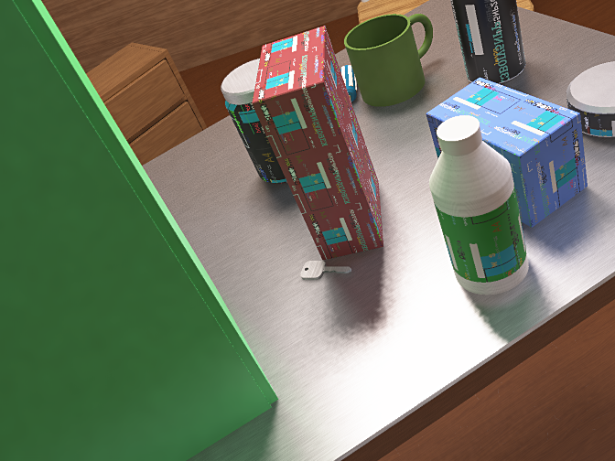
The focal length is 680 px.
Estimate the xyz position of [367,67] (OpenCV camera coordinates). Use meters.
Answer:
(0.069, -0.189, 0.790)

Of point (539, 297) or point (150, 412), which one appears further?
point (539, 297)

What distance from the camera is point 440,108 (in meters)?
0.63

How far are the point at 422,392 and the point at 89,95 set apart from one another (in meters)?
0.32

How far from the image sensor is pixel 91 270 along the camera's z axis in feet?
1.37

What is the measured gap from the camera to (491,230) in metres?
0.51

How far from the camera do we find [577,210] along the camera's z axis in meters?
0.59

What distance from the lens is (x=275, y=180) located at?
0.76 m

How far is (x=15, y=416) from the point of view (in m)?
0.45

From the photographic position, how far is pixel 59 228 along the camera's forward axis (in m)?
0.39

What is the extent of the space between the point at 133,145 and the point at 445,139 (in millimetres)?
1398

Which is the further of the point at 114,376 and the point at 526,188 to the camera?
the point at 526,188

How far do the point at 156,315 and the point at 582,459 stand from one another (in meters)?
1.12

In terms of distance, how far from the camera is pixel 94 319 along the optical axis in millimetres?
435

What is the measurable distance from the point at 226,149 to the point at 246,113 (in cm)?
17.1

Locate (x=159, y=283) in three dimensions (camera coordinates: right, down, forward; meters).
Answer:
(-0.097, 0.034, 0.442)
